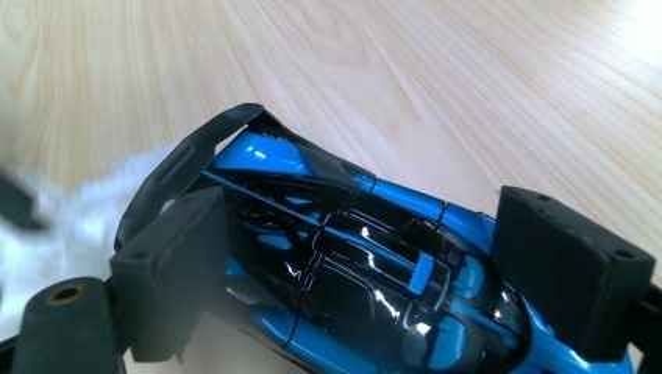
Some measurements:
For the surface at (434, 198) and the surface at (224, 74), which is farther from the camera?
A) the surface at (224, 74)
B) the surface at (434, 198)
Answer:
A
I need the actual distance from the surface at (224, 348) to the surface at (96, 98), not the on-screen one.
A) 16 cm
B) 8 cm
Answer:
A
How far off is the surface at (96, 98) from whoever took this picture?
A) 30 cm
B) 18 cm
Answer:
B
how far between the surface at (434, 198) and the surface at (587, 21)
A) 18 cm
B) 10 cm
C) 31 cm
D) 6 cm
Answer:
A
